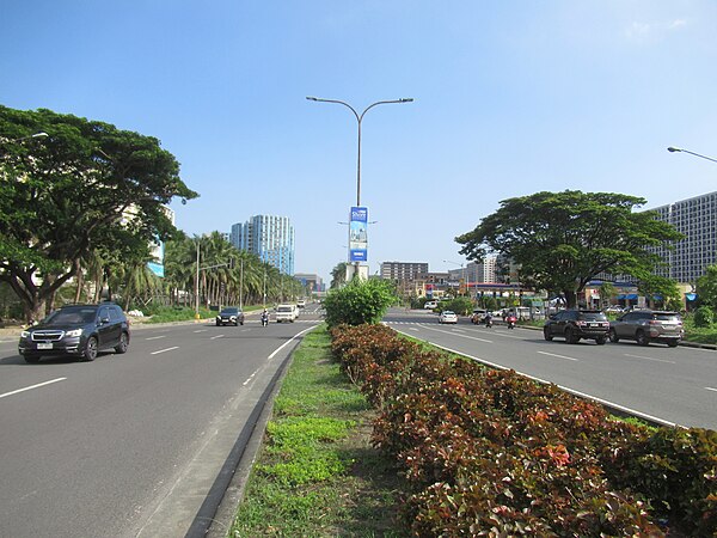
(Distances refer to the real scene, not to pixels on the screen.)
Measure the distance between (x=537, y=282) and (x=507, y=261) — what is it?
16.5 feet

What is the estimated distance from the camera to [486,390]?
6.23 metres

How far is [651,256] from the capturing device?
48938 mm

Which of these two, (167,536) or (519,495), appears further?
(167,536)

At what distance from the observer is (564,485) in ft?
10.5

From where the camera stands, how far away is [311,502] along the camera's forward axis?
4258mm

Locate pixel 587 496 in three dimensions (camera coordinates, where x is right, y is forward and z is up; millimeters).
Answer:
(1292, 2992, -1286)

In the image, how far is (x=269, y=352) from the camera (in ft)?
62.6

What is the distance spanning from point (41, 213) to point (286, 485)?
33.2m

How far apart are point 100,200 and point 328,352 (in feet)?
83.3

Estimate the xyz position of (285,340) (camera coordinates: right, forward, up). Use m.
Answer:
(-3.50, 25.27, -3.39)

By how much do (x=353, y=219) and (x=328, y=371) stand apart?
10764 millimetres

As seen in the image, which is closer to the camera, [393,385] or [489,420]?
[489,420]

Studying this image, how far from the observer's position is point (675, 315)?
25.0 meters

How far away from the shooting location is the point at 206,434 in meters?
7.13

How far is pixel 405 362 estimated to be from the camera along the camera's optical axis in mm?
9188

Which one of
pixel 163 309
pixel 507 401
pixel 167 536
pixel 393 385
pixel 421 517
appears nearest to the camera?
pixel 421 517

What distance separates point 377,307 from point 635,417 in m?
13.8

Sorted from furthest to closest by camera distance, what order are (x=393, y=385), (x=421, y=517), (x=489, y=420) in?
(x=393, y=385) → (x=489, y=420) → (x=421, y=517)

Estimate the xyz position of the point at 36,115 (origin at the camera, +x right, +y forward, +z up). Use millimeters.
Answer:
(-17770, 29234, 8473)

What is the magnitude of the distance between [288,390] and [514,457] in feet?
21.2

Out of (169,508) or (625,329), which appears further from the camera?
(625,329)

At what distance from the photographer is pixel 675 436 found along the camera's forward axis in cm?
356
